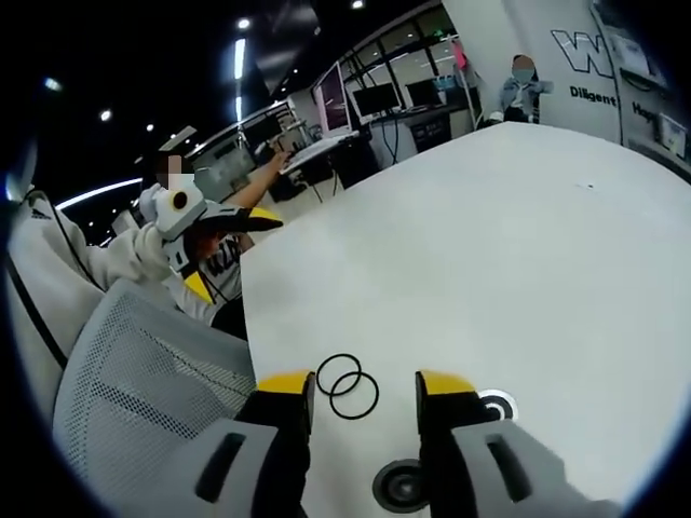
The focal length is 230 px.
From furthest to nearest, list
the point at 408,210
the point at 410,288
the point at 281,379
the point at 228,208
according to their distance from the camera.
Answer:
the point at 408,210 → the point at 228,208 → the point at 410,288 → the point at 281,379

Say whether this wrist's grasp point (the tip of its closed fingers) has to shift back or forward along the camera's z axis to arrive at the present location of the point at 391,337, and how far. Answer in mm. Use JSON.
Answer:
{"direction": "forward", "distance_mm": 75}

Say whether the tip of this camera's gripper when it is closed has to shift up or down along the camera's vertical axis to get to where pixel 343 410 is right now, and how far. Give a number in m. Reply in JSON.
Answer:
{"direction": "down", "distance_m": 0.057}

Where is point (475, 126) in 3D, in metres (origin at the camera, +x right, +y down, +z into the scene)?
(1.305, -1.507, 1.907)

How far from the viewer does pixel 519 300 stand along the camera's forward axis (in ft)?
0.559

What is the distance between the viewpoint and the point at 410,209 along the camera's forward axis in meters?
0.365

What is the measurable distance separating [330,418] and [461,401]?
127mm

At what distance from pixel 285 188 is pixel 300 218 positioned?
340.4 centimetres

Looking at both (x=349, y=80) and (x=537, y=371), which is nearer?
(x=537, y=371)

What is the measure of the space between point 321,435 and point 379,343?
98mm

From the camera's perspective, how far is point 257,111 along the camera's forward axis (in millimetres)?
4146

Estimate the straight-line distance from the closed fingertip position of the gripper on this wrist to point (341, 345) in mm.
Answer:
90

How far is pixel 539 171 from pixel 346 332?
46.9 cm

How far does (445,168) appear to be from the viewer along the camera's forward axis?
45.3cm

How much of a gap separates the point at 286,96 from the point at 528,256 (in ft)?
19.149

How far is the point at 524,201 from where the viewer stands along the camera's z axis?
27.1 cm

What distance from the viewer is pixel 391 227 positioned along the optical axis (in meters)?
0.342

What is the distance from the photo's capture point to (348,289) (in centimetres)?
27.1

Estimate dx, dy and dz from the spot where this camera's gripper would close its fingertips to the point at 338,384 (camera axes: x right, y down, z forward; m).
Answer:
(-0.019, 0.043, 0.055)

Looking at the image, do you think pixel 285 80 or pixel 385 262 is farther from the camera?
pixel 285 80

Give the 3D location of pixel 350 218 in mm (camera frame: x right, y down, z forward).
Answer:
(-10, -86, 417)

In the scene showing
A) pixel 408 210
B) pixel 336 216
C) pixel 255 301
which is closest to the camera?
pixel 255 301

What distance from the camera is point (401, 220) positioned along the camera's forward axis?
34.7 centimetres

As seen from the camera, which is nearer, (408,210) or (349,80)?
(408,210)

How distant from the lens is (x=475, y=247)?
0.243 m

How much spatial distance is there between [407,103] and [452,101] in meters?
1.714

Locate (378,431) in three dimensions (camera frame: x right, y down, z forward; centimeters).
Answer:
(1.7, 12.4, 13.7)
